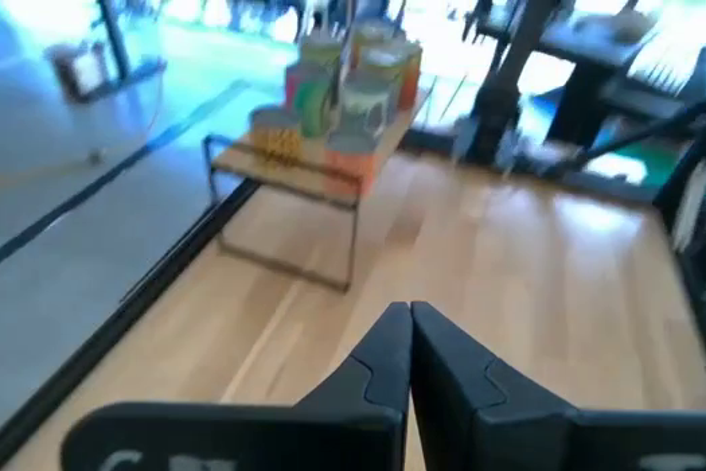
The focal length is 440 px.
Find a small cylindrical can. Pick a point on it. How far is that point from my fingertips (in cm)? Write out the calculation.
Where the fingertips would meet: at (406, 323), depth: about 11.0 cm
Small cylindrical can: at (273, 133), depth: about 51.1 cm
Forward = object depth - fingertip depth = 51.1 - 11.0 = 40.1 cm
Right of the fingertips: about -11.8 cm
Down from the fingertips: about -15.2 cm
Total distance = sqrt(forward^2 + right^2 + down^2) = sqrt(40.1^2 + (-11.8)^2 + (-15.2)^2) = 44.5 cm
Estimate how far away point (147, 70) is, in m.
3.063
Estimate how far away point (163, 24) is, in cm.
359.8
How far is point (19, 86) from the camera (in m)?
2.702
